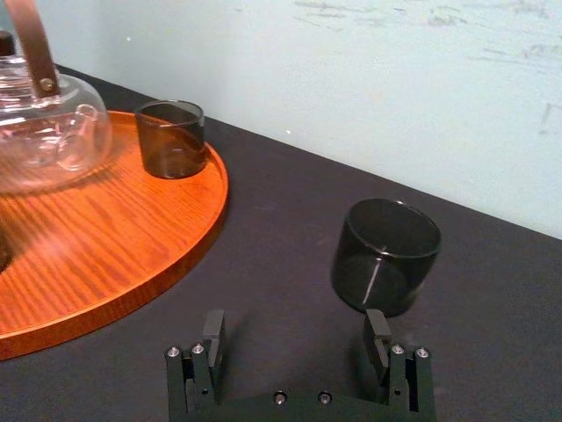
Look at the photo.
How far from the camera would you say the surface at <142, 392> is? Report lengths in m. It's 0.187 m away.
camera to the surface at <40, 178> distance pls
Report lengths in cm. The camera is 29.6 cm from the surface at <40, 178>.
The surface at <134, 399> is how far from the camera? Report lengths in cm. That's 18.4 cm.
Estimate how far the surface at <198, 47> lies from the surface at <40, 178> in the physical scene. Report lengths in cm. 28.0 cm or so.
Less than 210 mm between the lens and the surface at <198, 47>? no
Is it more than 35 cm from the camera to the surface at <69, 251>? no
